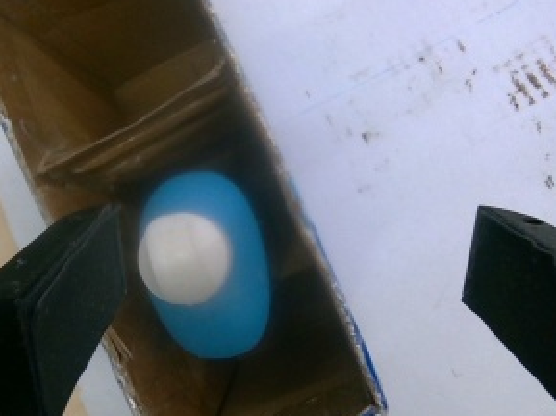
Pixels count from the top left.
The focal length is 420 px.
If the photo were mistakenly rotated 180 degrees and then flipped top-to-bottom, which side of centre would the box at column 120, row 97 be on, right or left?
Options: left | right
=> right
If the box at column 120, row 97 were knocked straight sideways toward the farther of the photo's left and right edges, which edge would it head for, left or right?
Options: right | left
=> right
